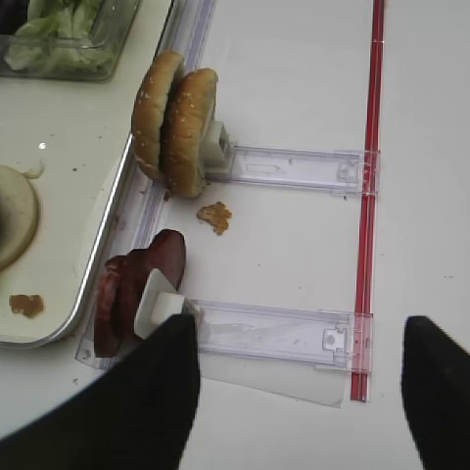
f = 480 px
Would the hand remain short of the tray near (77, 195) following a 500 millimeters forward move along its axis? No.
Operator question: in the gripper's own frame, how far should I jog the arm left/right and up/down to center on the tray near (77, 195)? 16.9 centimeters to the left and 4.4 centimeters down.
